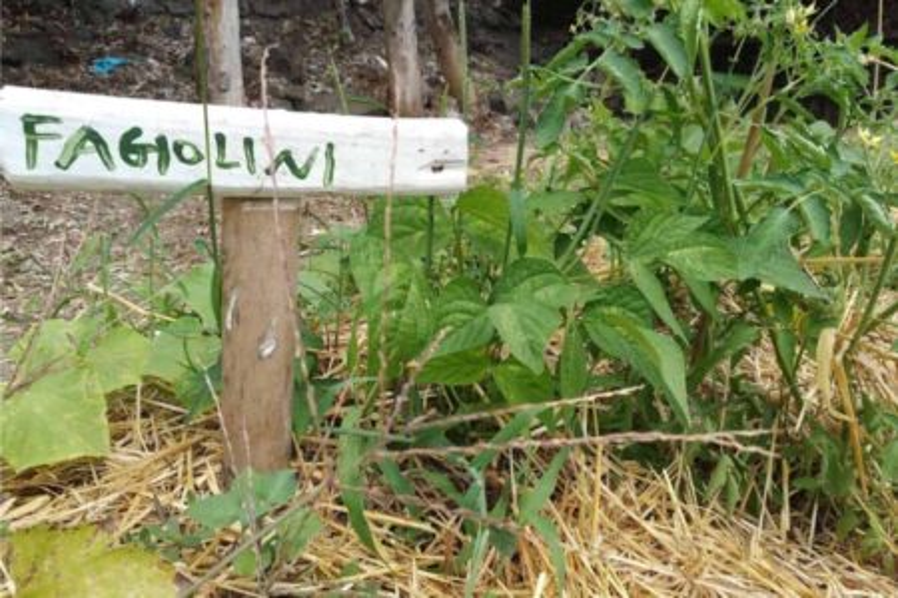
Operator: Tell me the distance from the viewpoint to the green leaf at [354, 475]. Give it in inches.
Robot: 48.1
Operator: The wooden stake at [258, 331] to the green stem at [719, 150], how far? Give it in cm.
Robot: 38.6
